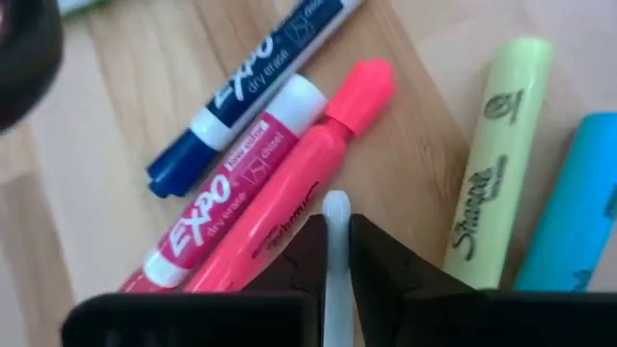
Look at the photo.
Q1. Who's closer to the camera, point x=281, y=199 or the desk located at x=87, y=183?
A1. Point x=281, y=199.

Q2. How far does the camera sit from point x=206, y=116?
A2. 12.0cm.

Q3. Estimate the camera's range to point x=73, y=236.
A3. 14.1cm.

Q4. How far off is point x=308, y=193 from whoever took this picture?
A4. 11.5cm.

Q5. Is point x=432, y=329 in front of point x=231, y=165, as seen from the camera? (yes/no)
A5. Yes.

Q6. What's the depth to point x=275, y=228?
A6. 11.3cm.

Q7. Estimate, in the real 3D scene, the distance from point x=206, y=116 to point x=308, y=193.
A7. 5.0cm.

